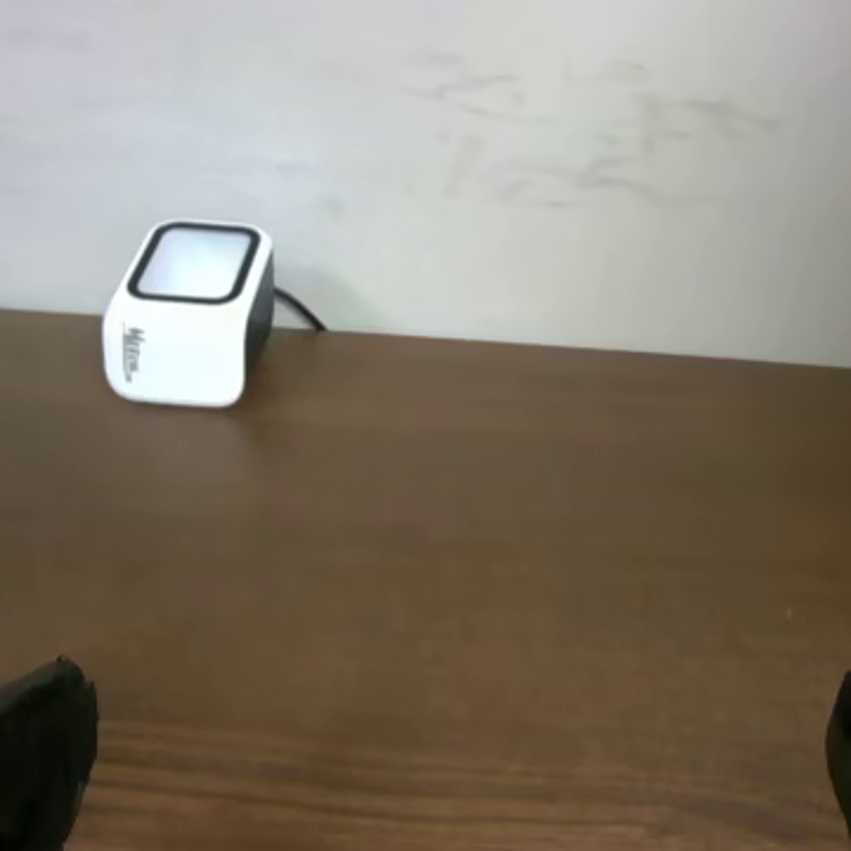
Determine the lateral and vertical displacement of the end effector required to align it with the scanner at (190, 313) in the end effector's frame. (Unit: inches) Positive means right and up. (-6.7, -2.5)
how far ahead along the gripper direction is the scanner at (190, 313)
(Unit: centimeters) 39.0
